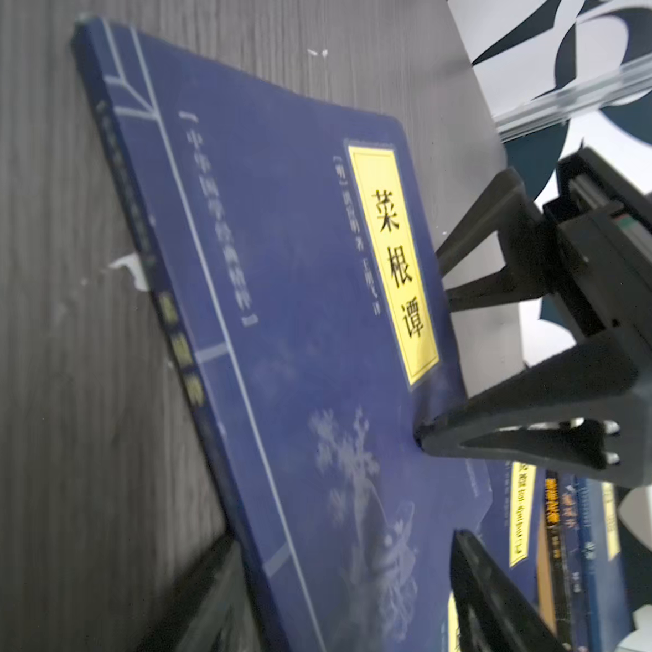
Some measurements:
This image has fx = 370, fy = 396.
Operator: Left or right of the claw is the label at x=374, y=164?
Robot: With respect to the fingers, the label at x=374, y=164 is located on the right.
Operator: After a 30 centimeters push forward along its pointing axis, is the end effector still shy of the dark book at x=566, y=487?
Robot: no
Operator: To center the gripper on the dark book at x=566, y=487, go left or right?
Robot: Compared with the jaws, the dark book at x=566, y=487 is off to the right.
Operator: To aim at the label at x=374, y=164, must I shift up or down in what my camera sees?
Robot: In the camera picture, the jaws need to travel toward the label at x=374, y=164 by going up.
